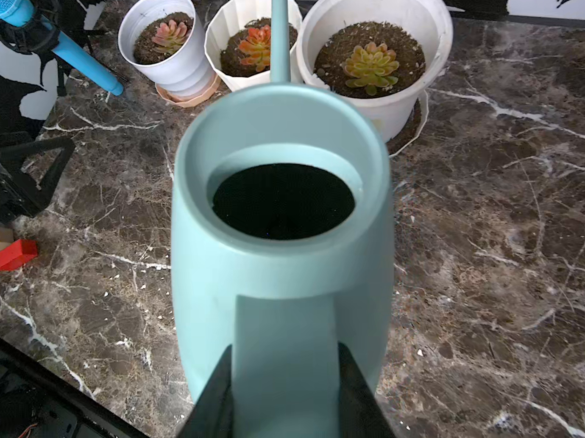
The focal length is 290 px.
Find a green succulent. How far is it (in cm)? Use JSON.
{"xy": [369, 64], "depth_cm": 34.4}
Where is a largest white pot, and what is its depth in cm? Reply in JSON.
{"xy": [441, 24], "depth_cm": 30.7}
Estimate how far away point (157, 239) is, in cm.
47.5
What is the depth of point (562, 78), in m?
0.401
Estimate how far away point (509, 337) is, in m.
0.336
